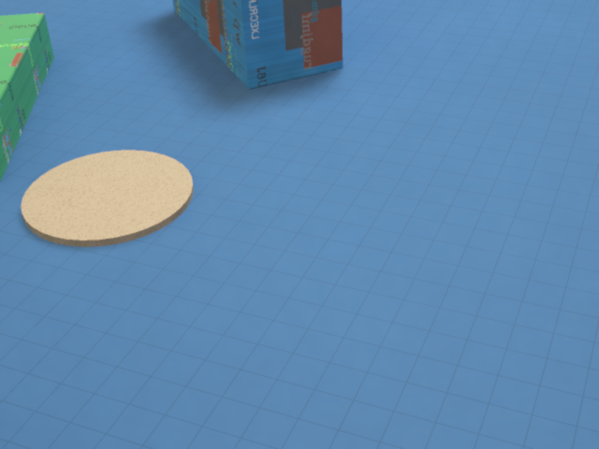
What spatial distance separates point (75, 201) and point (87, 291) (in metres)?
0.07

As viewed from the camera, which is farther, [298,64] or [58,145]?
[298,64]

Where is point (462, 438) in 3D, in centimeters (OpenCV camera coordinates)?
(5.9, 7.7, 30.8)

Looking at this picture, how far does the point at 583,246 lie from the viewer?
401mm

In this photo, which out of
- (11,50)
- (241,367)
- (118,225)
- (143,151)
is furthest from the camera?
(11,50)

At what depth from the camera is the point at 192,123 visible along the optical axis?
0.53m

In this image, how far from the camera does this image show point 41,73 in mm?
581

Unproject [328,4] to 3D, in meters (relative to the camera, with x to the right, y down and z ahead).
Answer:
(0.019, -0.143, 0.553)

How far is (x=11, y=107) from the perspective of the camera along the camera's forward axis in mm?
506

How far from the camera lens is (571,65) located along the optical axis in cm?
56.9

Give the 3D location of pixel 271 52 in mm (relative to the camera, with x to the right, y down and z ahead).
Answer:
(-18, -111, 554)

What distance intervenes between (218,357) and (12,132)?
233 millimetres

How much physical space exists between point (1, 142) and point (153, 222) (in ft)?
0.39

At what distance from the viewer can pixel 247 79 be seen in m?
0.56

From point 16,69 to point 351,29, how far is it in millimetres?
248

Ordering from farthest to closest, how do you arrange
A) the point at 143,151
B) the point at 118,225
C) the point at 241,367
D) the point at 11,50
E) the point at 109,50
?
1. the point at 109,50
2. the point at 11,50
3. the point at 143,151
4. the point at 118,225
5. the point at 241,367

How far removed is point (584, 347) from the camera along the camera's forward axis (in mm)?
345

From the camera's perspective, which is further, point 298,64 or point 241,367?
point 298,64

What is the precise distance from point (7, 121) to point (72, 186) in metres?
0.07

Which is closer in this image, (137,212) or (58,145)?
(137,212)

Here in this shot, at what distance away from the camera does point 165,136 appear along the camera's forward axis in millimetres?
513

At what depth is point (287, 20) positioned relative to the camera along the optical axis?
546 millimetres

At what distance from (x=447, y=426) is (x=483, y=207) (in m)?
0.15
